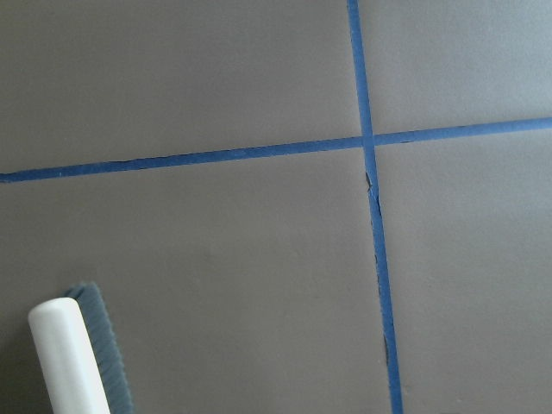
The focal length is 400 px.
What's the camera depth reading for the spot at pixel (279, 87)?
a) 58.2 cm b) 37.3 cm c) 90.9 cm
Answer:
b
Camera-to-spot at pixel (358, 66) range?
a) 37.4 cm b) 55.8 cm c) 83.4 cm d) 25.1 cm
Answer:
a
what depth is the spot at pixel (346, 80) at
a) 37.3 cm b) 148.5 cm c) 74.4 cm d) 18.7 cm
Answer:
a
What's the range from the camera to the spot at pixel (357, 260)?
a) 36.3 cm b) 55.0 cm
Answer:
a
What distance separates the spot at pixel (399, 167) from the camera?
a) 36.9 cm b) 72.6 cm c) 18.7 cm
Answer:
a
